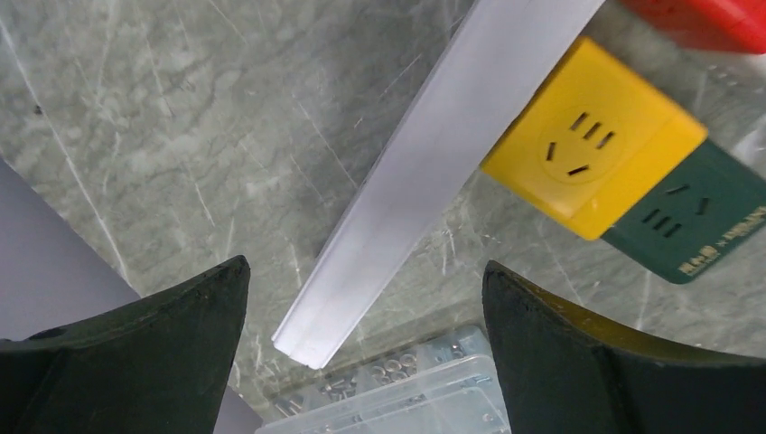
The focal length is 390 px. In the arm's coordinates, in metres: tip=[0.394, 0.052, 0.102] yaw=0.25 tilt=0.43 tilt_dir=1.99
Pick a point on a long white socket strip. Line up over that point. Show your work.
Long white socket strip: pixel (434, 171)
Spot straight below the gripper: (369, 248)
Error right in the image ≈ 0.023 m
Error up in the image ≈ 0.035 m
Image right, in the arm's axes = (cos(yaw), sin(yaw)) = (cos(0.25), sin(0.25)) = (0.969, 0.247)
Image up, in the arm's axes = (-sin(yaw), cos(yaw)) = (-0.247, 0.969)
Move = error right × image right + error up × image up = 0.023 × (0.969, 0.247) + 0.035 × (-0.247, 0.969) = (0.014, 0.040) m
New position = tip + move = (0.394, 0.052) + (0.014, 0.040) = (0.408, 0.092) m
Distance to move = √(0.014² + 0.040²) = 0.042 m
Lined up before the move (within 0.02 m)? 0.042 ≥ 0.02, so no
